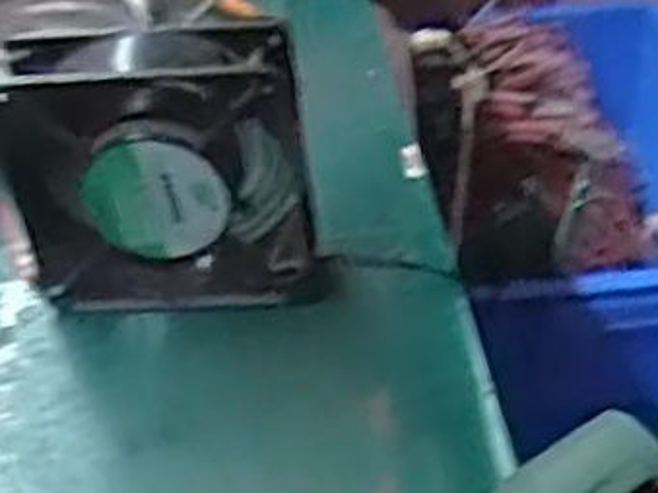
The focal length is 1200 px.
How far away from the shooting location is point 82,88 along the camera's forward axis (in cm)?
46.6

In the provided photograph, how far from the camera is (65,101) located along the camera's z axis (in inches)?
18.57

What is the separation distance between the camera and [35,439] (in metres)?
0.486

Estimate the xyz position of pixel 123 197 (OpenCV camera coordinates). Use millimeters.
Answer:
(-84, -20, 493)

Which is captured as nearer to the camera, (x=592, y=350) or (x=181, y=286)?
(x=181, y=286)

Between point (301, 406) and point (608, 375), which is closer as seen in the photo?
point (301, 406)

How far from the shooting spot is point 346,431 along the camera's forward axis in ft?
1.564

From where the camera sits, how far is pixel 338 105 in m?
0.656

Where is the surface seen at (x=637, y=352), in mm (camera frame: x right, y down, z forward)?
(275, 94, 1067)

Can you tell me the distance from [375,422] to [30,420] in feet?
0.464

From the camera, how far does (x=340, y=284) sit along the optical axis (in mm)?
524

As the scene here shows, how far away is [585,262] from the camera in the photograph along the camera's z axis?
105.6cm

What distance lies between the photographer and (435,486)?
1.465 ft

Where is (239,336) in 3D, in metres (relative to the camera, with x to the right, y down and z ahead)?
(-0.039, 0.039, 0.524)

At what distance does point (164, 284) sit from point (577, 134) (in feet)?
2.609

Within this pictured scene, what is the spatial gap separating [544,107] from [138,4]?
63.6cm

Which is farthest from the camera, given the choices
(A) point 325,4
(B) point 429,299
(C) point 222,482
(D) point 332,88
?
(A) point 325,4

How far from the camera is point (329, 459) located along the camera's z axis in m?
0.470

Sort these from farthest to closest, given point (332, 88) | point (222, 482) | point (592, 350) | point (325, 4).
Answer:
1. point (592, 350)
2. point (325, 4)
3. point (332, 88)
4. point (222, 482)

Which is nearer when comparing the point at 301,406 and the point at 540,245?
the point at 301,406

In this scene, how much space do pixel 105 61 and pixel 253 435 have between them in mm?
161

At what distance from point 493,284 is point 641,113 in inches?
16.82

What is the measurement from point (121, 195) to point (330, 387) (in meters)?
0.117
